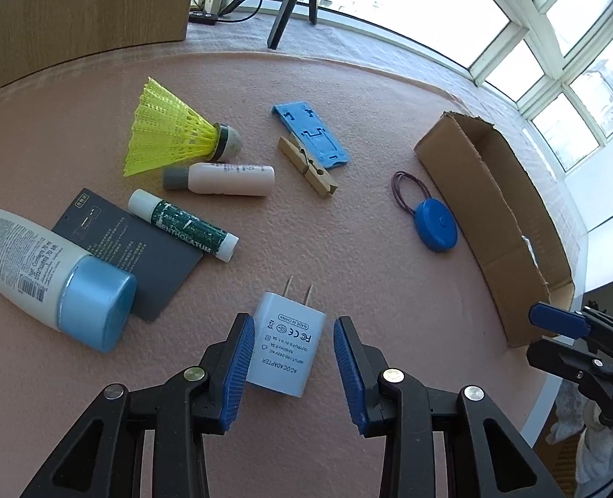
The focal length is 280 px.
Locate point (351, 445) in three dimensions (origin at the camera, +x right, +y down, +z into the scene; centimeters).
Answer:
(2.9, 12.0, 13.7)

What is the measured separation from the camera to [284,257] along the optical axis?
173mm

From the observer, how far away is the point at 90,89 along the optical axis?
0.167 m

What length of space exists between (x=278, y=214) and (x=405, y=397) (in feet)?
0.464

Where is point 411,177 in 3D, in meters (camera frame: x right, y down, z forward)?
(0.106, -0.071, 0.256)

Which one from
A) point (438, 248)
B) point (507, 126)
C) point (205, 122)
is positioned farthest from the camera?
point (507, 126)

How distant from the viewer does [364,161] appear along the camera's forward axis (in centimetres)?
24.2

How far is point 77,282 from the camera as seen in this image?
9.4cm

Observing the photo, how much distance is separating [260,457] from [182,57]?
0.354 m

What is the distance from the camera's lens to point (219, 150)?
0.166 m

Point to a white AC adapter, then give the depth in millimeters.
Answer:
(288,347), 129 millimeters

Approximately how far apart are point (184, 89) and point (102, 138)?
8.9 cm

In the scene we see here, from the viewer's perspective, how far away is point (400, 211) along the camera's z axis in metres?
0.231

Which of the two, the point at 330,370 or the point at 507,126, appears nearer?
the point at 330,370

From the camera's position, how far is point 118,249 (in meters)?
0.133

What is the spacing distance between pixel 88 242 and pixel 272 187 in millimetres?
122

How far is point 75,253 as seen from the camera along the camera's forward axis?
0.102 meters

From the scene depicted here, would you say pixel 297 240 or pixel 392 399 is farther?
pixel 297 240

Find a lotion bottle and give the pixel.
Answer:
(50, 275)
